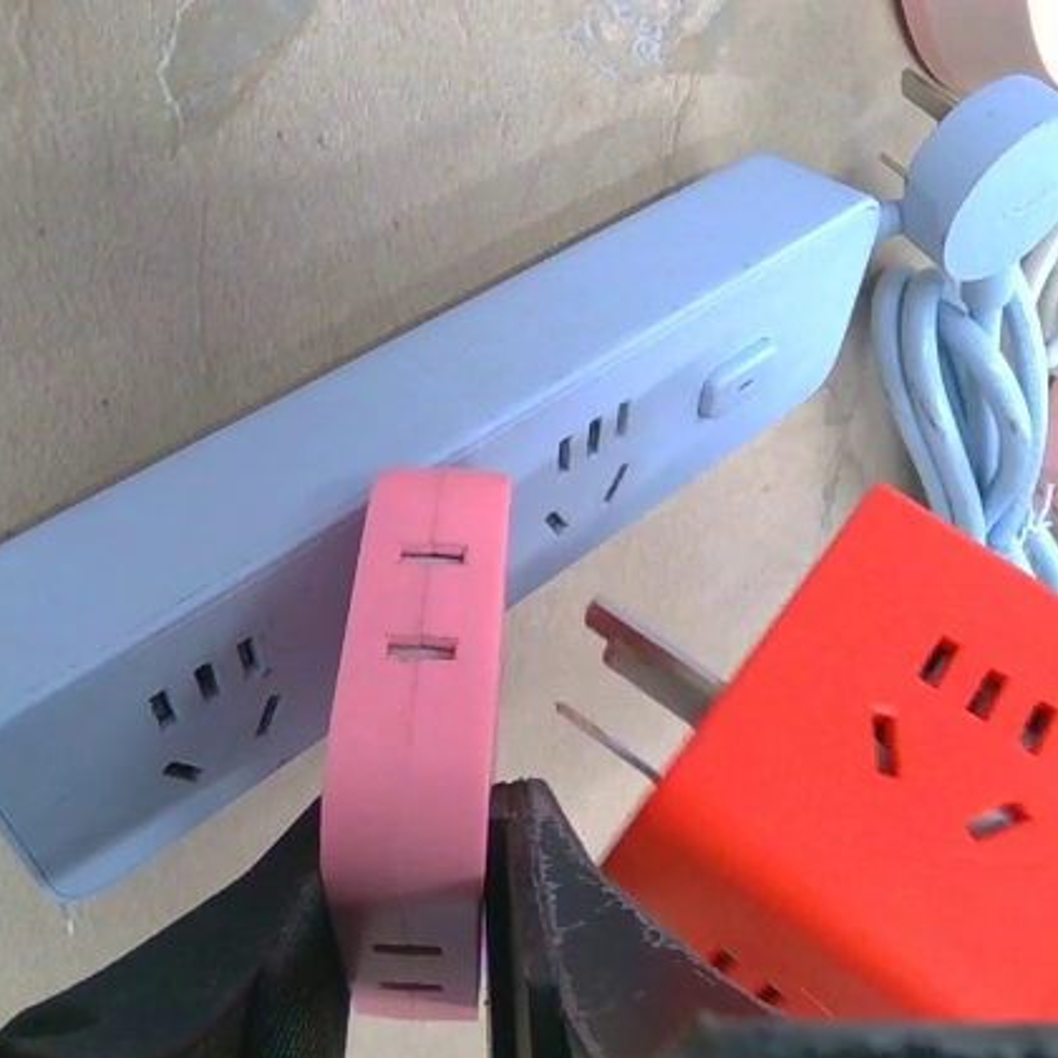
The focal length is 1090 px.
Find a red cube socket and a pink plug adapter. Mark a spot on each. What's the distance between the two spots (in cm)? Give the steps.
Red cube socket: pixel (955, 824), depth ≈ 11.2 cm
Pink plug adapter: pixel (414, 699), depth ≈ 10.8 cm
Difference across the image ≈ 5.7 cm
Depth difference = 11.2 − 10.8 = 0.4 cm
Straight-line distance = √(difference across the image² + depth difference²) = √(5.7² + 0.4²) = 5.7 cm
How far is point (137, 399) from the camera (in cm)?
15.4
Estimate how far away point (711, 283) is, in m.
0.17
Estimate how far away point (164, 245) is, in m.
0.15
